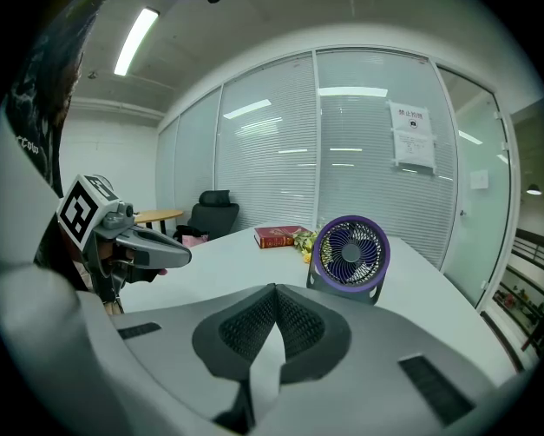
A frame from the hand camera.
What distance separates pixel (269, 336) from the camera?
Approx. 17 centimeters.

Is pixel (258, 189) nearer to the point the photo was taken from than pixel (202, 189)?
Yes.

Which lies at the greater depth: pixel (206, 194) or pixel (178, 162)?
Pixel (178, 162).

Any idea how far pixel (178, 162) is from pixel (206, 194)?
Approx. 117 centimeters.

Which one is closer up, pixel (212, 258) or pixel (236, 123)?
Pixel (212, 258).

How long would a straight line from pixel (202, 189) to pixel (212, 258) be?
Approx. 135 centimeters.

